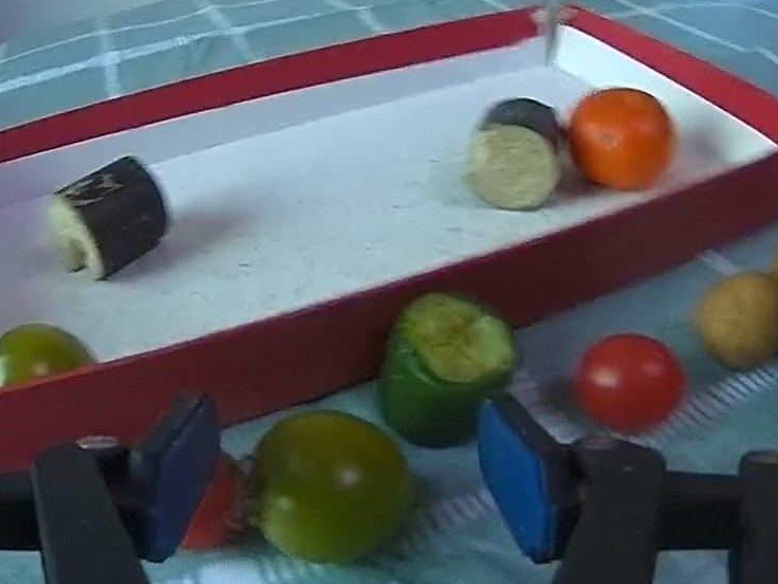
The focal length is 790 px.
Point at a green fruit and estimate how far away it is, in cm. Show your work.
Position in the image: (330, 479)
Edges: (253, 487), (412, 487)
Size in the image = 412 − 253 = 159 px
Physical size ≈ 3.3 cm
Depth = focal length × physical size / size in the image = 790 × 3.3 / 159 = 16.4 cm
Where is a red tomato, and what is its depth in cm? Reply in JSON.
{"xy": [629, 379], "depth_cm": 18.2}
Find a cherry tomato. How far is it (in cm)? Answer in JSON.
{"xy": [617, 130], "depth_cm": 28.4}
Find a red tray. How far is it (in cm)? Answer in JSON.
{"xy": [312, 174], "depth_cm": 33.0}
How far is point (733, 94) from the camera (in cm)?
30.4
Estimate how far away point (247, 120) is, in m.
0.37
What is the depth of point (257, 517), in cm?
15.6
